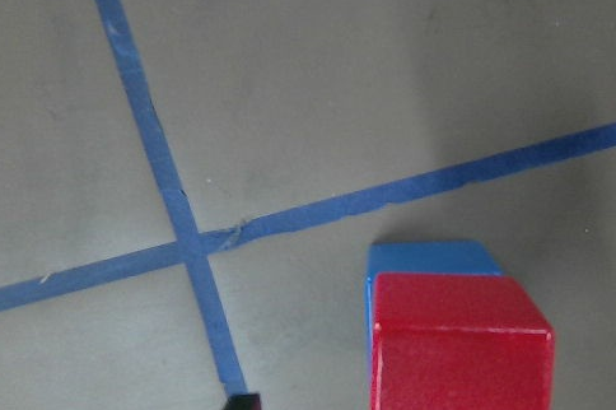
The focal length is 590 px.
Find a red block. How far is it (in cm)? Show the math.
Pixel: (461, 341)
Opposite edges: (372, 378), (550, 383)
Size in pixels = sqrt((550 - 372)^2 + (383 - 378)^2) = 178 px
Real size: about 4.8 cm
Distance = focal length * real size / size in pixels = 590 * 4.8 / 178 = 15.9 cm
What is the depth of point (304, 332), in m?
0.258
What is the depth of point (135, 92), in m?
0.242
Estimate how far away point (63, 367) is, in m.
0.258
